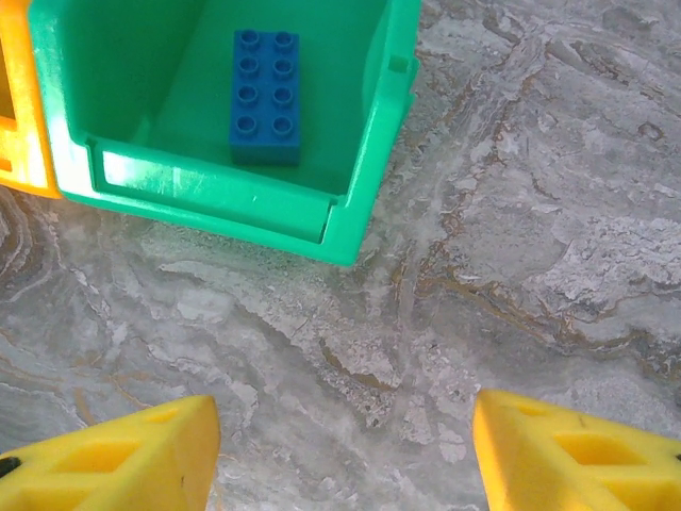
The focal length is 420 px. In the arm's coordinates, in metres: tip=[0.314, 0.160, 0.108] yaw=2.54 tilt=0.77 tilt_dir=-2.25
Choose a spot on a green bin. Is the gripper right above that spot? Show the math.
Green bin: pixel (213, 181)
Spot straight below the gripper: (330, 406)
Gap right in the image ≈ -0.045 m
Gap up in the image ≈ 0.082 m
Image right, in the arm's axes = (cos(yaw), sin(yaw)) = (cos(2.54), sin(2.54)) = (-0.824, 0.566)
Image up, in the arm's axes = (-sin(yaw), cos(yaw)) = (-0.566, -0.824)
Move = gap right · image right + gap up · image up = -0.045 · (-0.824, 0.566) + 0.082 · (-0.566, -0.824) = (-0.009, -0.093) m
Goal = tip + move = (0.314, 0.160) + (-0.009, -0.093) = (0.305, 0.067) m
Length of the move = √((-0.009)² + (-0.093)²) = 0.093 m
Lined up (within 0.02 m)? 0.093 ≥ 0.02, so no
